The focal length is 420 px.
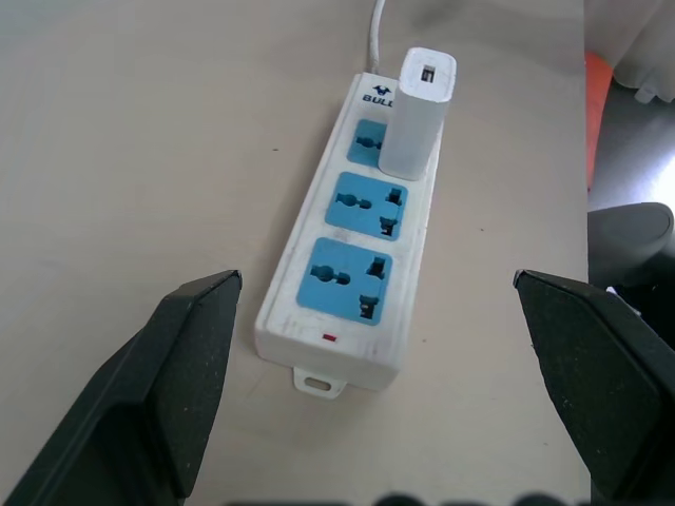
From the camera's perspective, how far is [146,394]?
0.193 feet

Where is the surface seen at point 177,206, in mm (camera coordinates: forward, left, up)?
(224, 86, 26)

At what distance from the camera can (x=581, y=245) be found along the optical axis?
0.757 feet

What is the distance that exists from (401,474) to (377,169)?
0.132 m

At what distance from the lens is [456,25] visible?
1.149 feet

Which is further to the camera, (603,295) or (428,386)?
(428,386)

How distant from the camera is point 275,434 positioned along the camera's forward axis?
16.3 cm

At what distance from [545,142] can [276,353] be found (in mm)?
232

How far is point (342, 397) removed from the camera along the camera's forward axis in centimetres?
17.3

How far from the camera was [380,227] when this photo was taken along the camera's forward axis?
0.179 m

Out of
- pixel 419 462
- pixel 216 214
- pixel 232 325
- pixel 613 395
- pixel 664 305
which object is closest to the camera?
pixel 613 395

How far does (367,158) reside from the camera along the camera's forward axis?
0.201 meters

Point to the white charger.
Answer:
[419, 111]

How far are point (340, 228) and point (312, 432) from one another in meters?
0.084

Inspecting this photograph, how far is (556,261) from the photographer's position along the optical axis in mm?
222

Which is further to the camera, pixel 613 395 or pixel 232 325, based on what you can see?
pixel 232 325

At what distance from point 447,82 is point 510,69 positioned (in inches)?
7.76

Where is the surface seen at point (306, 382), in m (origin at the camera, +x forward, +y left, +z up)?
(0.174, 0.013, -0.054)
